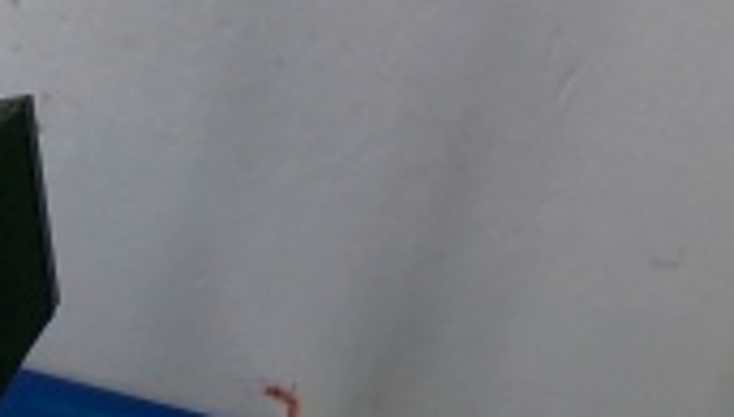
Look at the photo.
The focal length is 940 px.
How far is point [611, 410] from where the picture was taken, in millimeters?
Looks like 237 millimeters.
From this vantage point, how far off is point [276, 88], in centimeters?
23.0 centimeters from the camera.
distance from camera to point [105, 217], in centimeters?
Estimated at 24.0 centimeters.
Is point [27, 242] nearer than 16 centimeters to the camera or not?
Yes
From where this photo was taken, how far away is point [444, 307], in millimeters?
Maybe 236 millimeters.
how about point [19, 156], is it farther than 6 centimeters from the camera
Yes
